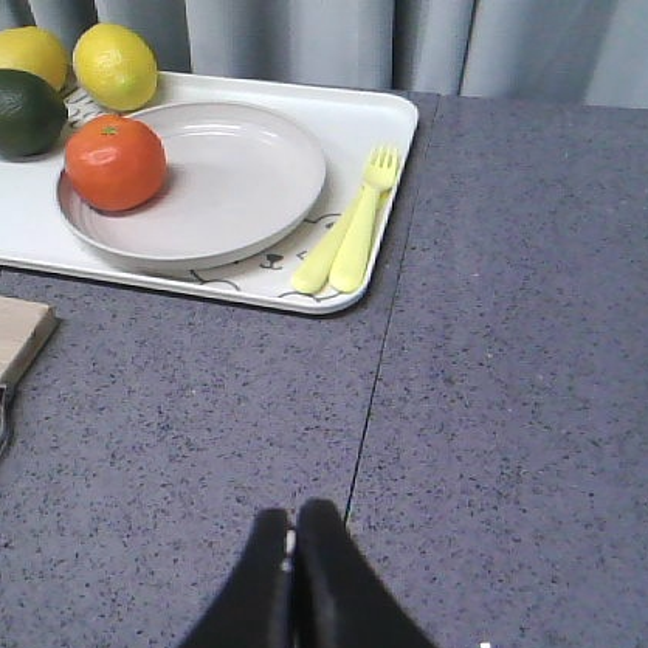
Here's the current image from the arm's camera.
<question>What distance separates the orange at x=115, y=155 from the camera, in metres? Tell me briefly.</question>
<answer>0.534 metres from the camera.</answer>
<question>Please work out how wide the orange at x=115, y=155 is. Use metres. Tell me briefly.</question>
<answer>Approximately 0.068 metres.</answer>
<question>what's the real distance the dark green fruit at x=5, y=109 to the orange at x=115, y=155
Use metres. Tell me briefly.</question>
<answer>Somewhere around 0.118 metres.</answer>
